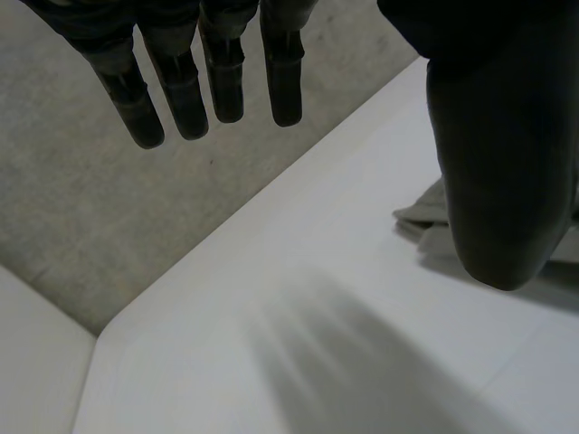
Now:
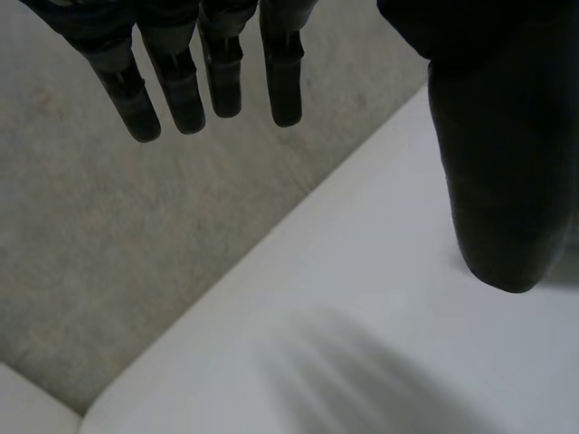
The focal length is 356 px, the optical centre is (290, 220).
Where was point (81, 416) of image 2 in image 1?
[96, 336]
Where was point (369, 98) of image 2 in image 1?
[391, 40]
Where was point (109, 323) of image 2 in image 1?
[122, 250]
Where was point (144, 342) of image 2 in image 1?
[154, 271]
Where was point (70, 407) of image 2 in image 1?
[84, 327]
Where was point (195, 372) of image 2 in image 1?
[206, 294]
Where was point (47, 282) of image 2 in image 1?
[62, 206]
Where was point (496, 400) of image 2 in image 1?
[506, 300]
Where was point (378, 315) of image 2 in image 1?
[392, 237]
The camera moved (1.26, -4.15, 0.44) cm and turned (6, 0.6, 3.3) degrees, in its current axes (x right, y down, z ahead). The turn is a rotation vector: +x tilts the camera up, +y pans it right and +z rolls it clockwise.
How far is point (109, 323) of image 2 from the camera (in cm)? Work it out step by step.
Match in image 1: (122, 250)
Lens distortion: small
With the camera's turn undone = (122, 250) rotated by (-6, -0.6, -3.3) degrees = (118, 298)
Parallax in y = 298 - 323 = -25 px
Pixels from centre = 298 - 220 = 78 px
Depth = (focal length * move down - pixels from centre * move ahead) / parallax = (356 * (-4.15) - 78 * 0.44) / (-25) = (-1477.4 - 34.32) / (-25) = -1511.72 / (-25) = 60.5 cm
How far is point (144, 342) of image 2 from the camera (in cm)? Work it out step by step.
Match in image 1: (154, 271)
Lens distortion: small
With the camera's turn undone = (154, 271) rotated by (-6, -0.6, -3.3) degrees = (151, 318)
Parallax in y = 318 - 342 = -24 px
Pixels from centre = 318 - 220 = 98 px
Depth = (focal length * move down - pixels from centre * move ahead) / parallax = (356 * (-4.15) - 98 * 0.44) / (-24) = (-1477.4 - 43.12) / (-24) = -1520.52 / (-24) = 63.4 cm
